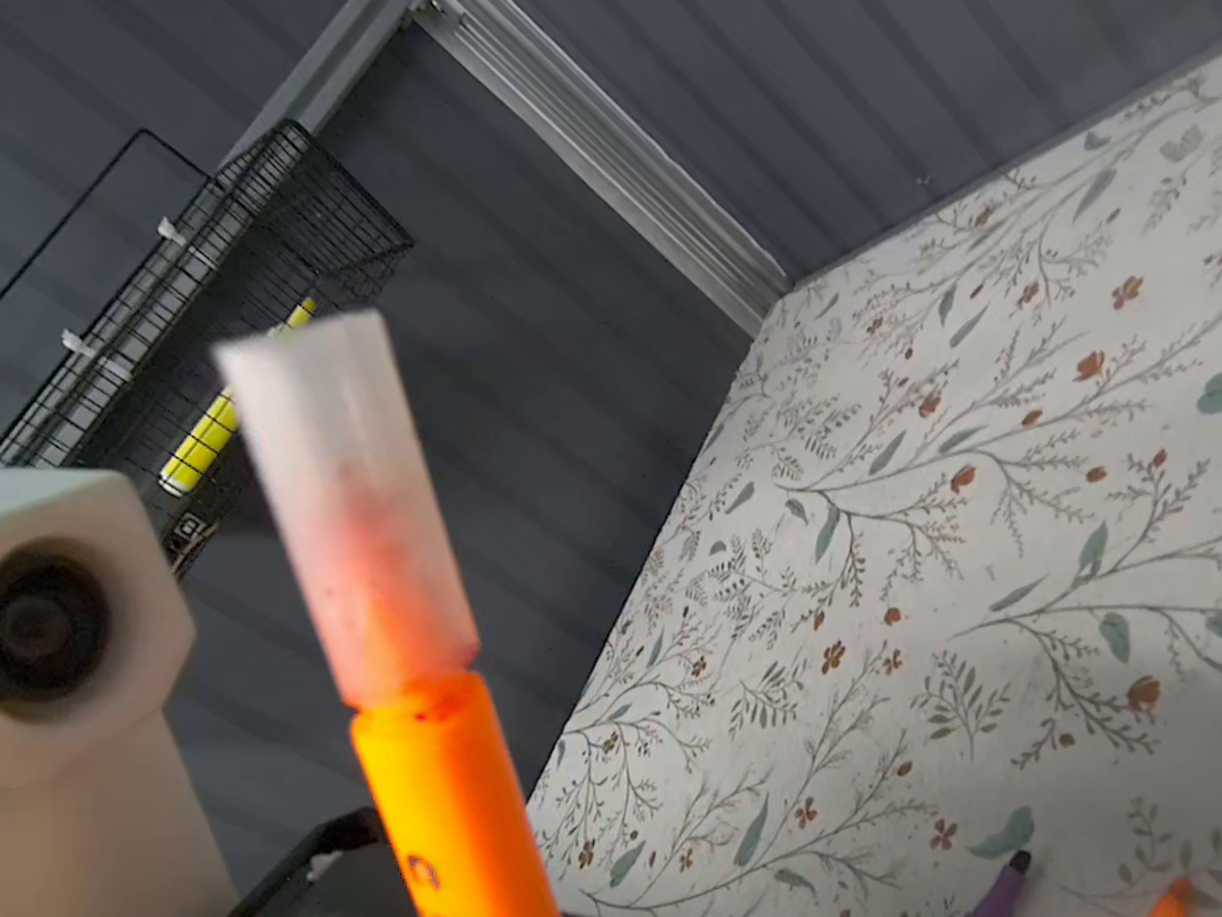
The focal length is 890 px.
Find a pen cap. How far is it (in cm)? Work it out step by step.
Pixel: (319, 382)
Endpoints: (280, 531), (429, 480)
Size in the image = sqrt((429 - 280)^2 + (531 - 480)^2) = 157 px
Actual size ≈ 1.5 cm
Distance from the camera = focal length * actual size / size in the image = 890 * 1.5 / 157 = 8.5 cm
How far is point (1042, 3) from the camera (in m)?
0.521
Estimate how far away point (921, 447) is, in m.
0.484
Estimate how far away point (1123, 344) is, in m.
0.396
